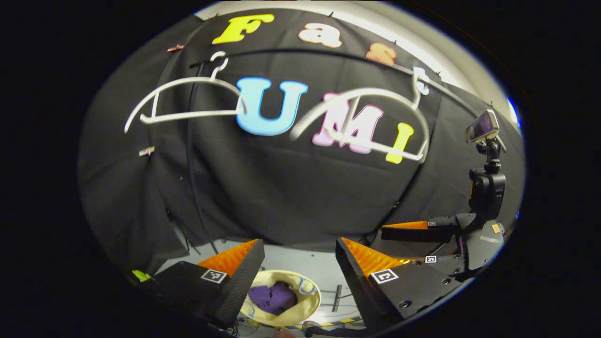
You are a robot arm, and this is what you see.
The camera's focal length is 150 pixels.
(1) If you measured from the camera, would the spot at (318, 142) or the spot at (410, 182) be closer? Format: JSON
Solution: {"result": "spot at (318, 142)"}
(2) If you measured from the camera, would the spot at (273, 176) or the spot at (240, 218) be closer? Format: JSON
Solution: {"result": "spot at (273, 176)"}
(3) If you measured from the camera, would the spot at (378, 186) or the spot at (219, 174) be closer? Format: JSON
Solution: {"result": "spot at (219, 174)"}
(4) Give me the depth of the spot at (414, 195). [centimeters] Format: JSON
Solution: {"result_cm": 84.3}
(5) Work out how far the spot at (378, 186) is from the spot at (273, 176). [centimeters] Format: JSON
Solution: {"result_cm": 61.6}
